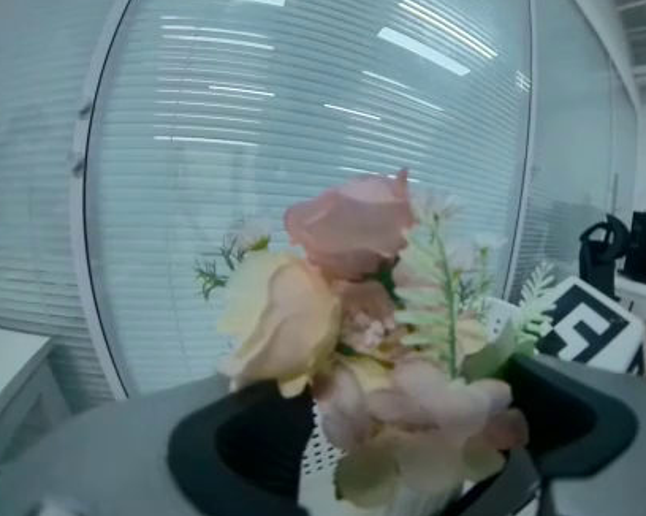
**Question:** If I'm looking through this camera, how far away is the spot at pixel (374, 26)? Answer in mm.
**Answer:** about 394 mm

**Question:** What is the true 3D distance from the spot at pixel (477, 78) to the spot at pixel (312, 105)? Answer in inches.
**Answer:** about 19.1 in

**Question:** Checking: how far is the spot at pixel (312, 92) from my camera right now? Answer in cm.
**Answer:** about 41.8 cm

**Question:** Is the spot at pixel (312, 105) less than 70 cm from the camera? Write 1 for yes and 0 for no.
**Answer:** 1

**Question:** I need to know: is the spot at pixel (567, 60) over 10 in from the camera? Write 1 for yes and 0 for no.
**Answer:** 1

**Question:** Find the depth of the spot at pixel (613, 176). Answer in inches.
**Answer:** about 29.4 in

